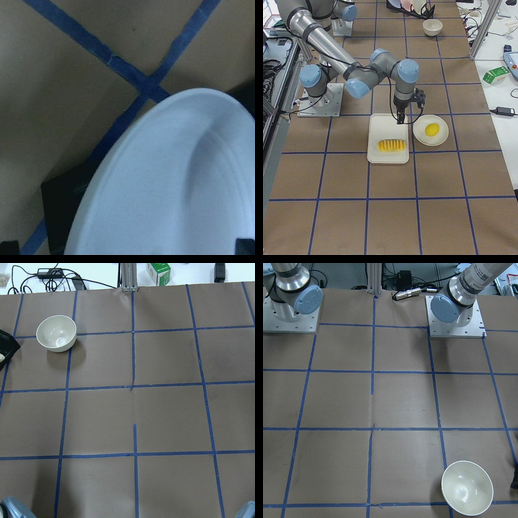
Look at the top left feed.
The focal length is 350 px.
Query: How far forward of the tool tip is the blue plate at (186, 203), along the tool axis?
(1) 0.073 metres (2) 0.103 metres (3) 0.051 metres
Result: (3) 0.051 metres
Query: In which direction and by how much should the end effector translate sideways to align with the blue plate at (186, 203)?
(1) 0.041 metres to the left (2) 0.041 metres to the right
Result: (2) 0.041 metres to the right
